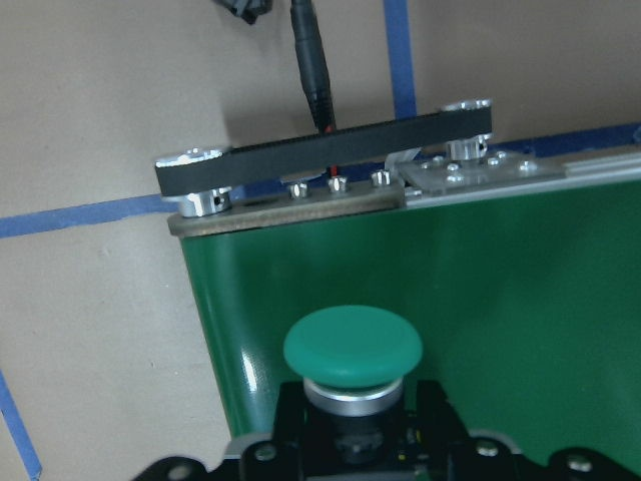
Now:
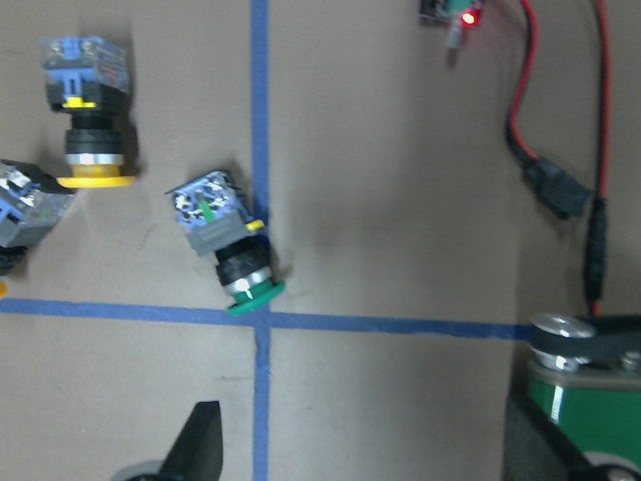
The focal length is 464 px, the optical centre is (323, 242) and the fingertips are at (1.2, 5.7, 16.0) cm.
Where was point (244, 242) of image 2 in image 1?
out of view
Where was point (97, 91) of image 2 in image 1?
out of view
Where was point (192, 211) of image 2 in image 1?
out of view
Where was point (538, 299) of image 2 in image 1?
[256, 137]
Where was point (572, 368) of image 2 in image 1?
[213, 209]
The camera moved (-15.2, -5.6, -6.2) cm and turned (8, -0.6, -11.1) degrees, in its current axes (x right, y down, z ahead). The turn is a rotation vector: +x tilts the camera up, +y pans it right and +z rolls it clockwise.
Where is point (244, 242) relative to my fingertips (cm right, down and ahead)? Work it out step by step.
Match in image 1: out of view, so can't triangulate
Depth ≈ 25.8 cm
Right of the camera = (x - centre x) · depth / focal length = (244 - 323) · 25.8 / 464 = -4.4 cm
Down from the camera = (y - centre y) · depth / focal length = (242 - 242) · 25.8 / 464 = 0.0 cm
Offset = (right, down, depth) - fingertips = (-4.4, 0.0, 25.8) - (1.2, 5.7, 16.0) = (-5.6, -5.7, 9.8) cm
Between the fingers? no
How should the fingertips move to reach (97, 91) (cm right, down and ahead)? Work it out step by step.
Match in image 1: out of view, so can't triangulate
Depth ≈ 23.8 cm
Right of the camera = (x - centre x) · depth / focal length = (97 - 323) · 23.8 / 464 = -11.6 cm
Down from the camera = (y - centre y) · depth / focal length = (91 - 242) · 23.8 / 464 = -7.7 cm
Offset = (right, down, depth) - fingertips = (-11.6, -7.7, 23.8) - (1.2, 5.7, 16.0) = (-12.8, -13.4, 7.8) cm
Between the fingers? no
